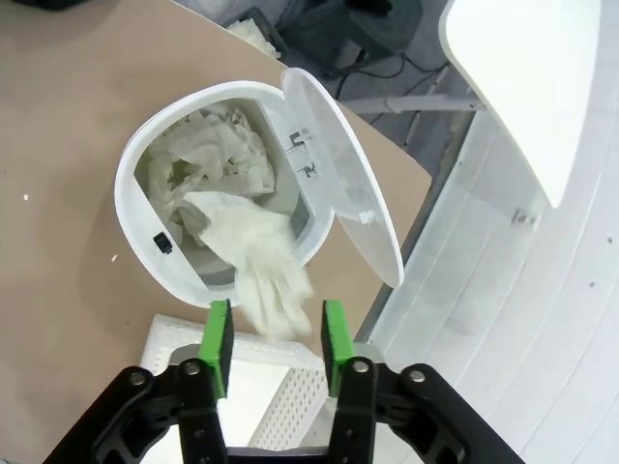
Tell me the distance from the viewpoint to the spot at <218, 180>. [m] I'd estimate 0.245 m.
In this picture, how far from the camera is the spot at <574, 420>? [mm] Looks like 839 mm.
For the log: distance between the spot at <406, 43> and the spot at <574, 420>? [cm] I get 137.0 cm.
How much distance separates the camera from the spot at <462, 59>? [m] 0.436 m, roughly.
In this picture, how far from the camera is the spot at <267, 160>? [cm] 24.5 cm from the camera.
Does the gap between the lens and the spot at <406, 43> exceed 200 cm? nope
